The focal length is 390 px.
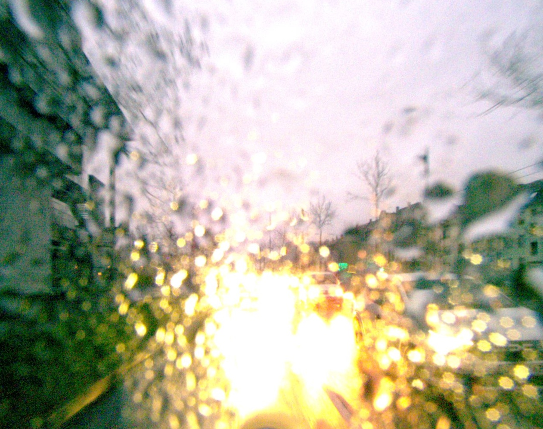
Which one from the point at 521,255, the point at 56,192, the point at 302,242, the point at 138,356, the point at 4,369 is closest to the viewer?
the point at 4,369

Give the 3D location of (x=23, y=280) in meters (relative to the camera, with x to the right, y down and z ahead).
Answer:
(-14.59, 3.80, 21.41)

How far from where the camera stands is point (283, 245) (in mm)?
60337

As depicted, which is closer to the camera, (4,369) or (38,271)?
(4,369)

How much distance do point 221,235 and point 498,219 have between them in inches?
1996

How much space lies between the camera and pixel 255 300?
66.2 feet

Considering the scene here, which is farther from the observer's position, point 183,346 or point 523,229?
point 523,229

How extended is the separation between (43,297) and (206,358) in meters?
19.9

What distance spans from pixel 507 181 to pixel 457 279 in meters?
22.6

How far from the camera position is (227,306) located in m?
20.3

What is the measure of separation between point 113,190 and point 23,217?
19.9m

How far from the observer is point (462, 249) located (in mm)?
70847

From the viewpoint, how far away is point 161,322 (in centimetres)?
1138

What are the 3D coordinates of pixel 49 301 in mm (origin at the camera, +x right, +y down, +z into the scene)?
(-13084, 5034, 21378)

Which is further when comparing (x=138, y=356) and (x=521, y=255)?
(x=521, y=255)

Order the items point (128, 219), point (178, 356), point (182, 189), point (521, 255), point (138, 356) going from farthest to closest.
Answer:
point (521, 255)
point (128, 219)
point (182, 189)
point (178, 356)
point (138, 356)

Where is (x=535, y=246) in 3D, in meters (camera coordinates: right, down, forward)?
(34.24, 4.59, 54.64)

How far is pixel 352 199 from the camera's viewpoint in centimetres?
2306

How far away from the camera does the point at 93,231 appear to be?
34.5 meters

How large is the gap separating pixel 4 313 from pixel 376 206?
19331 millimetres

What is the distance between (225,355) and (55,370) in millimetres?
3317

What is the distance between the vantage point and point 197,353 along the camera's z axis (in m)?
7.97

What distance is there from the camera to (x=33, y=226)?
2321cm
